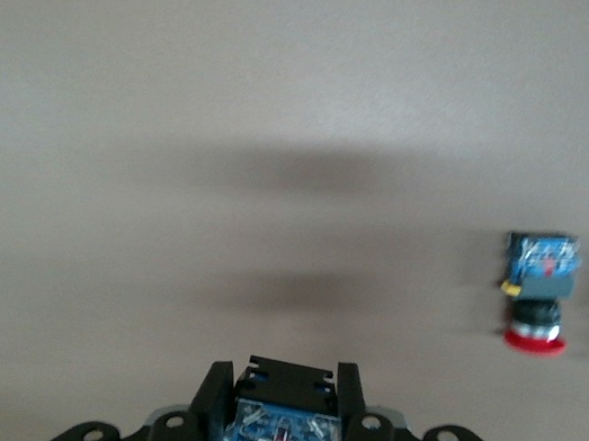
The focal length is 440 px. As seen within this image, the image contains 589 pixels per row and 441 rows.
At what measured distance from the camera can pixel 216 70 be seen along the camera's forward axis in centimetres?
29.4

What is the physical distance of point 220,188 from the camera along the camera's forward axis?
309 millimetres

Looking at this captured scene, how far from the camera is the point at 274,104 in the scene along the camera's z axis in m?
0.29

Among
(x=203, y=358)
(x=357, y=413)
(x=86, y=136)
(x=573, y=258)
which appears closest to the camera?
(x=357, y=413)

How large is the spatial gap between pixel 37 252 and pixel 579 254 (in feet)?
1.28

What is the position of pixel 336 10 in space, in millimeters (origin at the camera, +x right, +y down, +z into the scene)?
(27, -133, 278)

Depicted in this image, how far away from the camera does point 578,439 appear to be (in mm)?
312

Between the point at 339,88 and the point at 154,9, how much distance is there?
13.1cm

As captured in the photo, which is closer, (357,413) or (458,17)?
(357,413)

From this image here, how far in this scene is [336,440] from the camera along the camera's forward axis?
13.7 cm

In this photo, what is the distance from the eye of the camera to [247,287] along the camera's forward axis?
32.0 centimetres

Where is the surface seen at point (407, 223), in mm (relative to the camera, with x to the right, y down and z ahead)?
(78, 2, 297)

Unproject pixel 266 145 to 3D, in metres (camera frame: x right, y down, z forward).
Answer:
(-0.019, -0.051, 0.299)

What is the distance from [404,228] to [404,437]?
0.646 feet

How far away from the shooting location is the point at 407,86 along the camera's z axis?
0.922 feet

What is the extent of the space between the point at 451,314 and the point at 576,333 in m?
0.09

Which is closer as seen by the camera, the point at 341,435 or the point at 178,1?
the point at 341,435

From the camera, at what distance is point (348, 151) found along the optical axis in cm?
29.3

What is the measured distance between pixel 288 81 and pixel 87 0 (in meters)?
0.14

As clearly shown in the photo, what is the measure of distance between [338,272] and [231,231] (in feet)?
0.27

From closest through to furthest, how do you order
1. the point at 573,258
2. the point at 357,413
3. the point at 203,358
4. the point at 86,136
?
the point at 357,413 → the point at 573,258 → the point at 86,136 → the point at 203,358

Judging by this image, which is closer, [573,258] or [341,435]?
[341,435]

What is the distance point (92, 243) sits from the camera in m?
0.33
